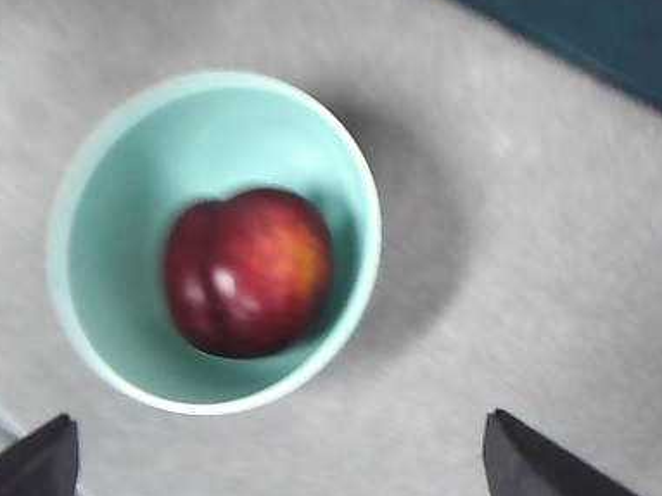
The move that takes the tool tip to the mint green bowl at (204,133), in its own frame, is 3.0 cm left, 0.3 cm up and 20.7 cm forward.
